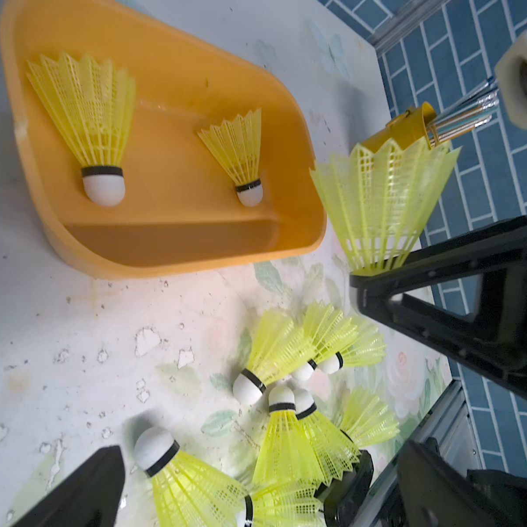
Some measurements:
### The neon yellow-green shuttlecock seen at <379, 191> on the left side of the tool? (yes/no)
No.

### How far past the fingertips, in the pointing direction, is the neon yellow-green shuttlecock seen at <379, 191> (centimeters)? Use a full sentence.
Moving straight along its axis, the tool tip reaches the level of the neon yellow-green shuttlecock seen at <379, 191> after 7.0 centimeters.

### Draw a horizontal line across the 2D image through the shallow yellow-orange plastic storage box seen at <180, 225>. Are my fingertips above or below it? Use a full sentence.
The fingertips appear below the shallow yellow-orange plastic storage box seen at <180, 225> in the 2D image.

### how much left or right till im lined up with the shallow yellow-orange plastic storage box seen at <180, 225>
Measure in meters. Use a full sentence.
To be in line with the shallow yellow-orange plastic storage box seen at <180, 225>, the fingertips should slide 0.070 meters left.

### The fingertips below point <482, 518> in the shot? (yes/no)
No.

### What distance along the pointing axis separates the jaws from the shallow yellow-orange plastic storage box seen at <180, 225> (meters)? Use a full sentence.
The remaining forward travel before the fingers are even with the shallow yellow-orange plastic storage box seen at <180, 225> is 0.190 meters.

